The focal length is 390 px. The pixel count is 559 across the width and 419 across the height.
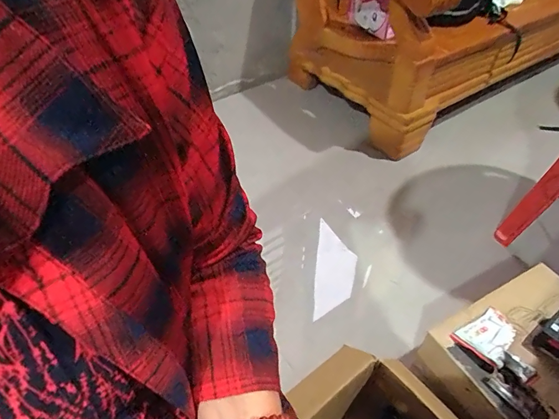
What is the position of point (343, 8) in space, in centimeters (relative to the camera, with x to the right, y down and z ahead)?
(22.1, -69.8, 136.4)

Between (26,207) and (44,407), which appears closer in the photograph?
(26,207)

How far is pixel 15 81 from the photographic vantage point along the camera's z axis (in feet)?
0.477

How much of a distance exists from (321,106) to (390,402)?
1.291 m

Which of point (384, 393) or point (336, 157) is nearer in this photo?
point (384, 393)

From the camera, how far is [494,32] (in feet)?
5.178

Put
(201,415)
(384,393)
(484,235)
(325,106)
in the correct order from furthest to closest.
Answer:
1. (325,106)
2. (484,235)
3. (384,393)
4. (201,415)

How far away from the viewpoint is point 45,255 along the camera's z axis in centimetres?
17.5

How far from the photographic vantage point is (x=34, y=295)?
0.175 metres

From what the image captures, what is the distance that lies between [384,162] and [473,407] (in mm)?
932

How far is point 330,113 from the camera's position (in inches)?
66.80

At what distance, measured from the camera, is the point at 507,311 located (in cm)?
81.1

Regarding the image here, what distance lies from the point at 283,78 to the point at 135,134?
1.636 m

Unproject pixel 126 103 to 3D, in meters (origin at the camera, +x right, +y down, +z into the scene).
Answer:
(-0.069, -0.048, 0.176)

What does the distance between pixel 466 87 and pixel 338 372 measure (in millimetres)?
1572

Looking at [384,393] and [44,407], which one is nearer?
[44,407]

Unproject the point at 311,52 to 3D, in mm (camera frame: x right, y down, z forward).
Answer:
(129, -629, 1578)

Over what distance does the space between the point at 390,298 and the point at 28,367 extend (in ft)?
3.469

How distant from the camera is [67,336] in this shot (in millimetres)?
191

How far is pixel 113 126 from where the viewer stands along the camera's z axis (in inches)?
6.71

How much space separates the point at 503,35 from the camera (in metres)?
1.483

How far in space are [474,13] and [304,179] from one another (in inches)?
33.83

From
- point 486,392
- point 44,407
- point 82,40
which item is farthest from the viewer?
point 486,392
